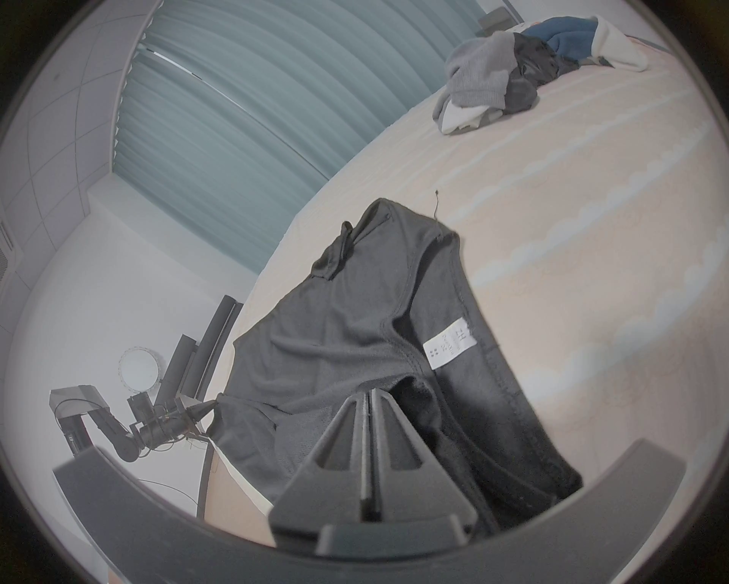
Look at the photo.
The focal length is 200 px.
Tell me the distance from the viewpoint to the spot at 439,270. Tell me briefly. Estimated at 14.8 centimeters.
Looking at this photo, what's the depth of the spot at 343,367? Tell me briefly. Approximately 16.2 centimeters.
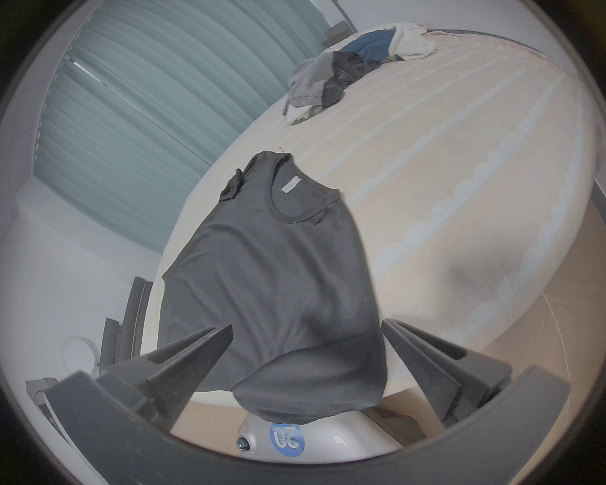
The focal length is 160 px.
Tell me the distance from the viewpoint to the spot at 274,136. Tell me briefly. Estimated at 44.0 centimeters.
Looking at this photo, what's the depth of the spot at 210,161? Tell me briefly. Approximately 137.8 centimeters.
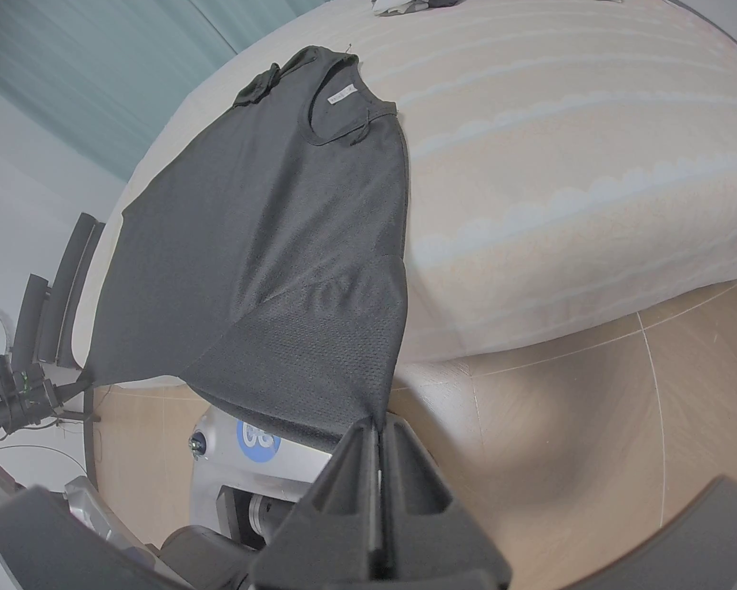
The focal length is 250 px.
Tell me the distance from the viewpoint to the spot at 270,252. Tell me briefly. Estimated at 17.3 centimeters.
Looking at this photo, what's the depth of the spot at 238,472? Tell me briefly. Approximately 30.8 centimeters.
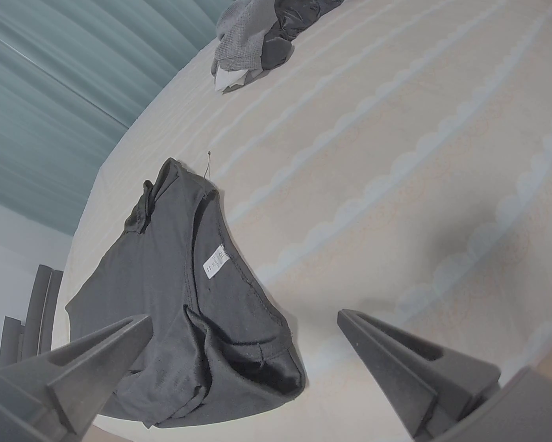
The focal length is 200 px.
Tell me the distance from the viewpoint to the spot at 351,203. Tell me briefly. Estimated at 15.6 centimeters.
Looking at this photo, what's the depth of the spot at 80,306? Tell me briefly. Approximately 34.9 centimeters.
